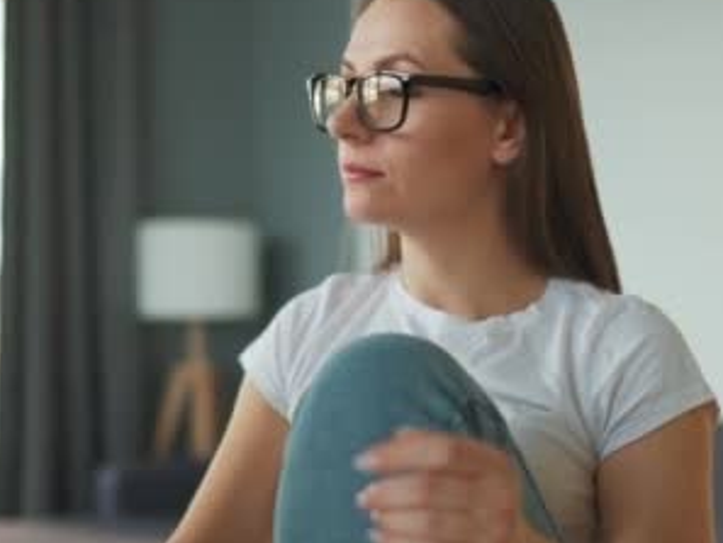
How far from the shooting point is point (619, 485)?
1.31 meters

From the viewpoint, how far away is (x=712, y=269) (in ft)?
12.2

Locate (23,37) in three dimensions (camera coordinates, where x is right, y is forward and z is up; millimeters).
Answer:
(-1131, 5159, 781)

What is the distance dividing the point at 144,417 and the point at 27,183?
93cm

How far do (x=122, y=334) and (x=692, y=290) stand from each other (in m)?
2.23

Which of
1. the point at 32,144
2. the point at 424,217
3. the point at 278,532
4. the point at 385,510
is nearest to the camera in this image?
the point at 385,510

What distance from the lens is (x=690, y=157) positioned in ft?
12.4

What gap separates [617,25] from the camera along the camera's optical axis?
13.2 feet

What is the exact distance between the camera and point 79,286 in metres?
5.18

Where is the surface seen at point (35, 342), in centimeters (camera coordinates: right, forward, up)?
(-108, 507, -23)

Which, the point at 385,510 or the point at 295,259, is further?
the point at 295,259

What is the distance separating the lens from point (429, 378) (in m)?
1.06

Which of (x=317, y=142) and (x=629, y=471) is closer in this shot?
(x=629, y=471)

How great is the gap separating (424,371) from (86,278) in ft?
14.1

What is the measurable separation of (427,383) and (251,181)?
4.74 meters

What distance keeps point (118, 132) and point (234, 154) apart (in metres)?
0.54

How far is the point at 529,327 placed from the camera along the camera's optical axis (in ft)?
4.73

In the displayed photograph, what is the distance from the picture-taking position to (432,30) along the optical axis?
1.42 m

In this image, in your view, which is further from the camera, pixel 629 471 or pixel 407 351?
pixel 629 471

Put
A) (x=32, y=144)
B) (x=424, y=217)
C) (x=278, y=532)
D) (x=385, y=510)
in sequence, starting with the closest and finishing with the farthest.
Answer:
(x=385, y=510) → (x=278, y=532) → (x=424, y=217) → (x=32, y=144)

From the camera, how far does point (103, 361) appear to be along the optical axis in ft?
17.3

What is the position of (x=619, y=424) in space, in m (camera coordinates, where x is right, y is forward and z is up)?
(0.22, 1.33, -0.13)
